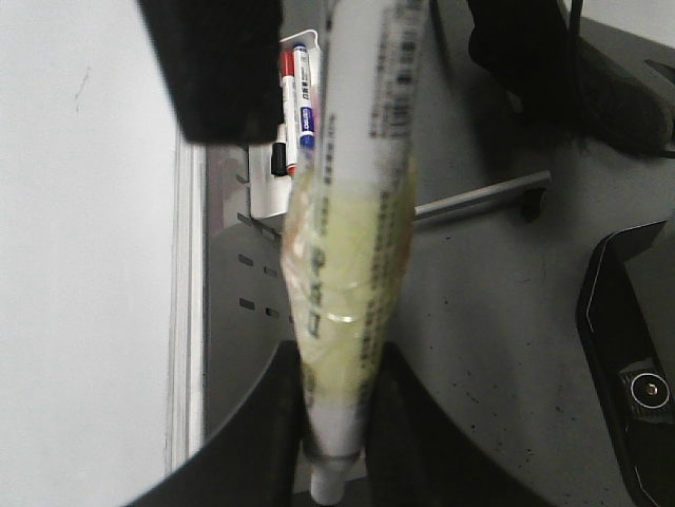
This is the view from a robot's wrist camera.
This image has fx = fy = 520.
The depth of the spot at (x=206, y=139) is 3.0 in.
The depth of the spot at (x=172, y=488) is 2.4 in.
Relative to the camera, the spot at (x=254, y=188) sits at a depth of 19.7 in.
